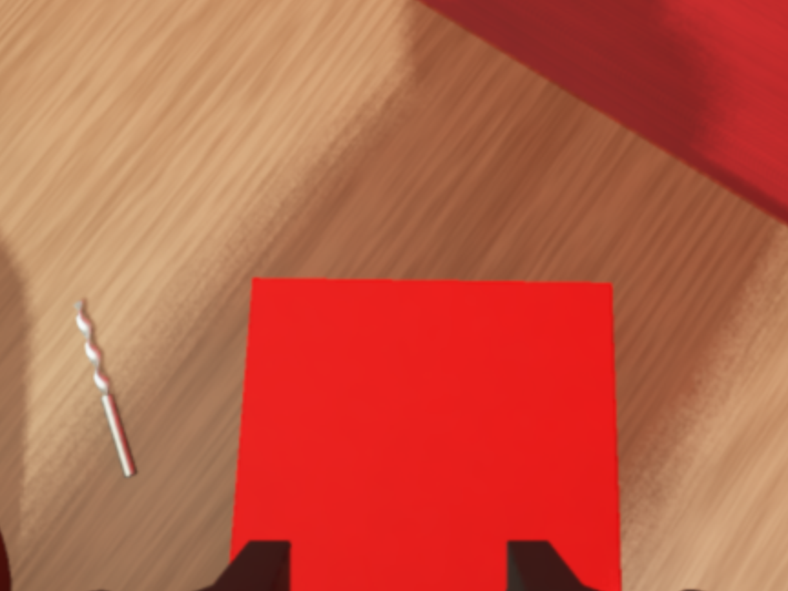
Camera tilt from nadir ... 11 degrees
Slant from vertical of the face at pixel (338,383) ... 90 degrees
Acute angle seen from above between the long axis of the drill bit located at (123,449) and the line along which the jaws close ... 67 degrees
